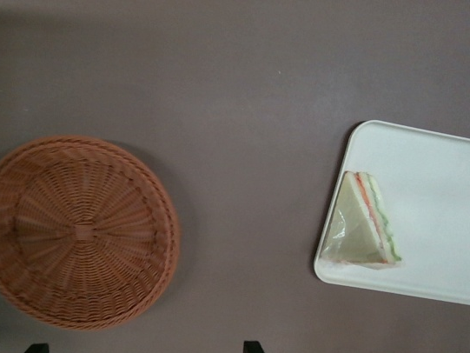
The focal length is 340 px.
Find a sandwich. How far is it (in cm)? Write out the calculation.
Position in the image: (363, 223)
Endpoints: (360, 264), (372, 178)
Span in pixels = √((372 − 360)² + (264 − 178)²) = 87 px
Physical span ≈ 13.6 cm
Depth = focal length × physical span ÷ span in pixels = 340 × 13.6 ÷ 87 = 53.1 cm
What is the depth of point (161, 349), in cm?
58.6
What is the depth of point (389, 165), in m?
0.524
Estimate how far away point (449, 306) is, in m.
0.584
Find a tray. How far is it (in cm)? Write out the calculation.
Position in the image: (426, 269)
Endpoints: (390, 292), (415, 128)
Span in pixels = √((415 − 390)² + (292 − 128)²) = 166 px
Physical span ≈ 27.0 cm
Depth = focal length × physical span ÷ span in pixels = 340 × 27.0 ÷ 166 = 55.3 cm
